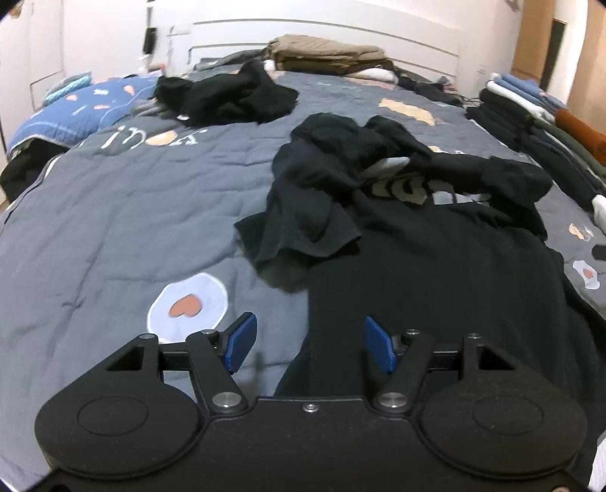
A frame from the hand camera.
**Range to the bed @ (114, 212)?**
About 28.6 cm

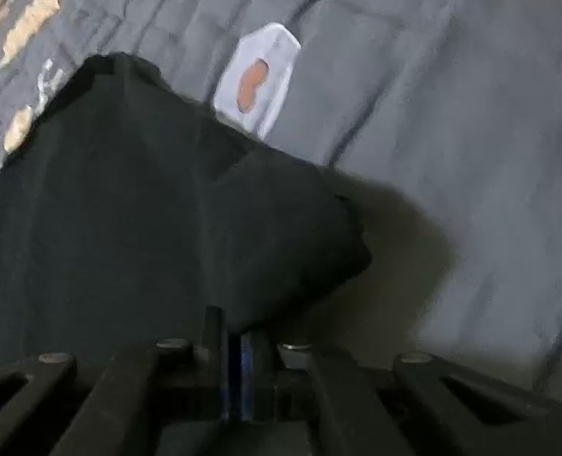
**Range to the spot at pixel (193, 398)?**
About 9.5 cm

